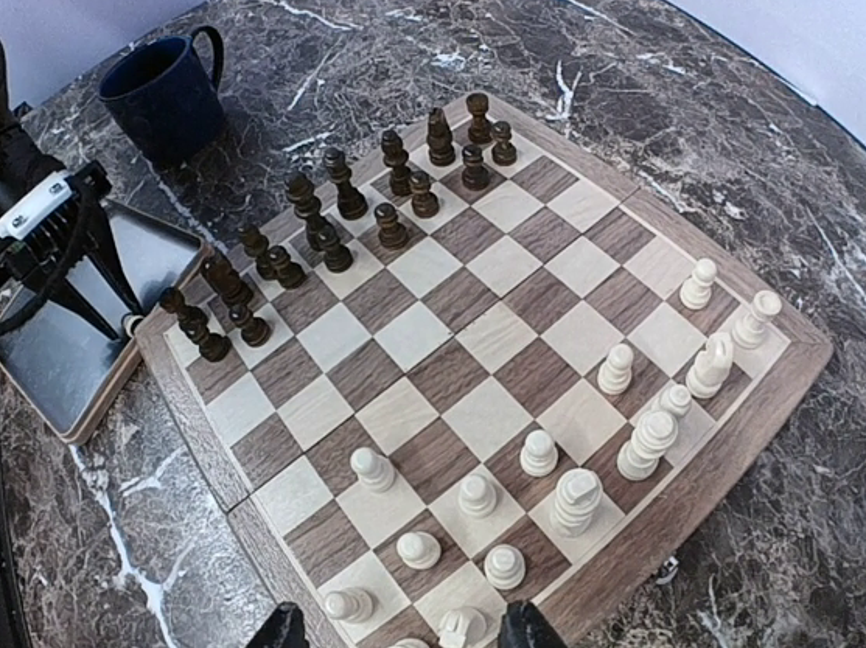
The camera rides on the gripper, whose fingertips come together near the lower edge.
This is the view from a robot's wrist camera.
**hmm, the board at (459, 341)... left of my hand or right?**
right

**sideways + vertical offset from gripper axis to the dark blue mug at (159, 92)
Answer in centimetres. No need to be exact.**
left: 19 cm / up: 12 cm

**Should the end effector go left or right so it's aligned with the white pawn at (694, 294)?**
right

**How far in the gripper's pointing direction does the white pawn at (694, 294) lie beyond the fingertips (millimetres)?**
approximately 161 mm

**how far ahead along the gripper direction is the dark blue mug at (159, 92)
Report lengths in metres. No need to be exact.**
approximately 0.34 m

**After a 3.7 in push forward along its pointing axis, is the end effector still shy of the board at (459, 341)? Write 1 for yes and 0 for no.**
1

